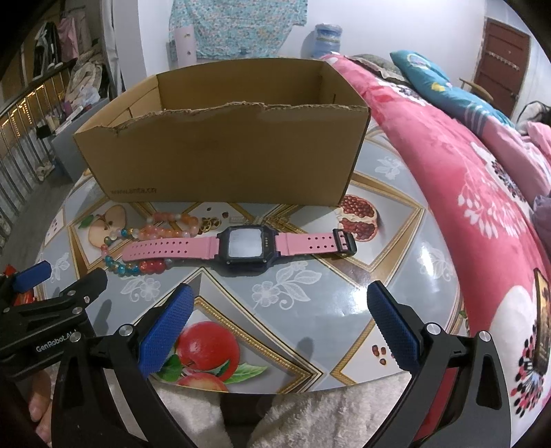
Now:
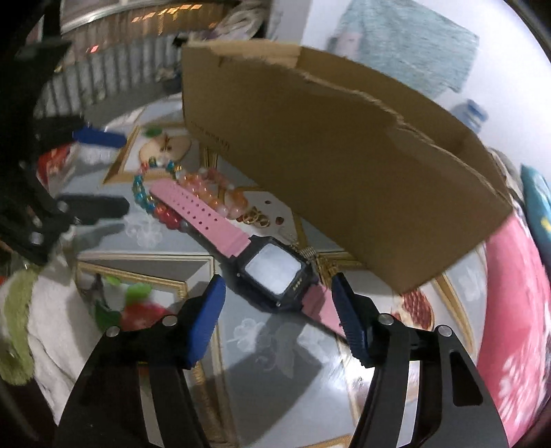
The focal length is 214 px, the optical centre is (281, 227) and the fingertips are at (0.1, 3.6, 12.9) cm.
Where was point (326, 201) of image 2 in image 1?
[248, 182]
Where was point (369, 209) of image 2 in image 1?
[279, 170]
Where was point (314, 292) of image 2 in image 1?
[280, 239]
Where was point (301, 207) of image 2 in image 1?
[232, 197]
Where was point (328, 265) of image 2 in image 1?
[276, 219]
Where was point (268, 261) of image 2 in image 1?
[239, 241]
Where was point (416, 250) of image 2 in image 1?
[325, 173]
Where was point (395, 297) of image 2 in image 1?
[335, 209]
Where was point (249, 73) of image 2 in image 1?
[146, 128]
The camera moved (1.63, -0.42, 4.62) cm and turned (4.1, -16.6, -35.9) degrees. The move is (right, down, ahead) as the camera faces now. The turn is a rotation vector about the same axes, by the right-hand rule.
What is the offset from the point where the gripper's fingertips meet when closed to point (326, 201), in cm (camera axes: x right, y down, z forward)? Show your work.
Same point in image 1: (248, 182)
Lens distortion: small
Corrected for the turn = (248, 182) rotated by (-4.1, 16.6, 35.9) degrees = (335, 205)
Disparity in x = 335 - 326 = 9 px, too small to triangulate
Depth ≈ 14.0 cm
Right of the camera = (x - centre x) · depth / focal length = (326 - 281) · 14.0 / 214 = 2.9 cm
Down from the camera = (y - centre y) · depth / focal length = (201 - 227) · 14.0 / 214 = -1.7 cm
Offset = (right, down, depth) - fingertips = (2.9, -1.7, 14.0) - (0.1, 3.6, 12.9) = (2.8, -5.3, 1.1) cm
Is that point where the fingertips would close? no
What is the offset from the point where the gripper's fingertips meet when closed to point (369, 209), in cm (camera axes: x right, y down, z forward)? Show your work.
Same point in image 1: (279, 170)
Lens distortion: small
Corrected for the turn = (279, 170) rotated by (-4.1, 16.6, 35.9) degrees = (370, 212)
Disparity in y = 212 - 209 = 3 px, too small to triangulate
Depth ≈ 11.9 cm
Right of the camera ≈ 5.2 cm
Down from the camera ≈ -1.1 cm
Offset = (right, down, depth) - fingertips = (5.2, -1.1, 11.9) - (0.1, 3.6, 12.9) = (5.1, -4.7, -1.0) cm
Is that point where the fingertips would close? no
